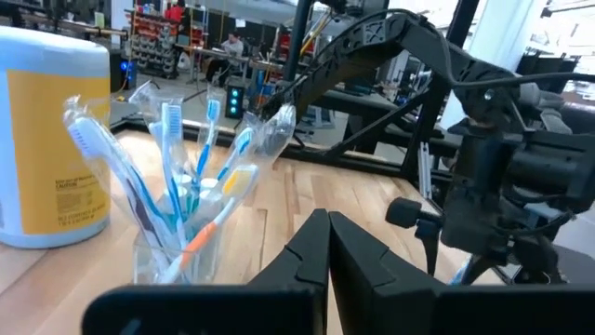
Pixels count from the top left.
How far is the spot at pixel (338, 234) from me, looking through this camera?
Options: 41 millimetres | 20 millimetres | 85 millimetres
85 millimetres
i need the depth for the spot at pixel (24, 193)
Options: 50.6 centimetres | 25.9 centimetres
25.9 centimetres
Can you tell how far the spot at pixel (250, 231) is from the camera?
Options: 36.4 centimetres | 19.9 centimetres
36.4 centimetres
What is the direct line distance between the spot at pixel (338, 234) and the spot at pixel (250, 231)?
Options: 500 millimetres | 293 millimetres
293 millimetres
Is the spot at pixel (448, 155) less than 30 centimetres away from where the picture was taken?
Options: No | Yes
No
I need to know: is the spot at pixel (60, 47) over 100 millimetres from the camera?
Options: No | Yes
Yes
